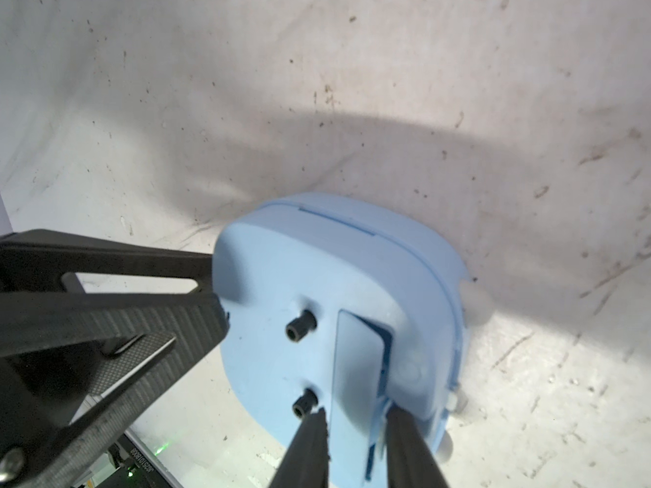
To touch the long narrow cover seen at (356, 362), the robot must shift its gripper 0.0 cm to the right, 1.8 cm up and 0.6 cm forward.
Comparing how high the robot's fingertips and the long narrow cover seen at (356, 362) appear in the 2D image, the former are lower.
